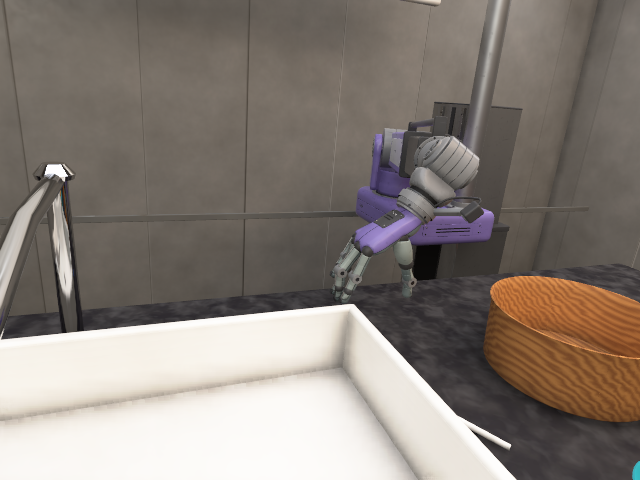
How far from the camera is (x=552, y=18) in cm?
192.4

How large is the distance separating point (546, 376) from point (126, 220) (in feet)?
3.76

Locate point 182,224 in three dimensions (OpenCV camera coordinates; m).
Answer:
(-0.523, -0.059, 1.646)

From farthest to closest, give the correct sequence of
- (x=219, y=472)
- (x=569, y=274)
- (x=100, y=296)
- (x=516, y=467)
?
(x=100, y=296)
(x=569, y=274)
(x=516, y=467)
(x=219, y=472)

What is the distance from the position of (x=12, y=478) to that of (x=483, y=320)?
0.77 metres

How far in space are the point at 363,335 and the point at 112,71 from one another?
130.1 centimetres

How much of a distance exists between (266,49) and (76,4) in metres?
0.60

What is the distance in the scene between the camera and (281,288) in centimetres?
188.3

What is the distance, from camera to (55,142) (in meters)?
1.42

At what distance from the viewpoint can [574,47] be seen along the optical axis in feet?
6.61

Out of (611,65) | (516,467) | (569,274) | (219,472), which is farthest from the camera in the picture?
(611,65)

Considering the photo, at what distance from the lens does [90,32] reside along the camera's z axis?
135.6 centimetres

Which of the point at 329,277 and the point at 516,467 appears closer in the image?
the point at 516,467

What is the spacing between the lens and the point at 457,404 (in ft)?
1.99

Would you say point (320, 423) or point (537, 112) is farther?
point (537, 112)

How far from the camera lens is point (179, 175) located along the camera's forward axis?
158.6 centimetres

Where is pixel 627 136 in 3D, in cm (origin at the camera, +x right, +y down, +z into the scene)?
(133.7, -45.0, 188.0)

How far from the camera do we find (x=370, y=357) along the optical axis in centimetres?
55.8

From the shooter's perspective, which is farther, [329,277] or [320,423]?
[329,277]

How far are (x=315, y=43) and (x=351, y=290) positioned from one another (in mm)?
1256

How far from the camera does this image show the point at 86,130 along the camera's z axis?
1.44m

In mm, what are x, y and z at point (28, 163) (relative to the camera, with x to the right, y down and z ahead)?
(-950, -249, 1410)

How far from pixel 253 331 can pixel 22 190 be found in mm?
1270
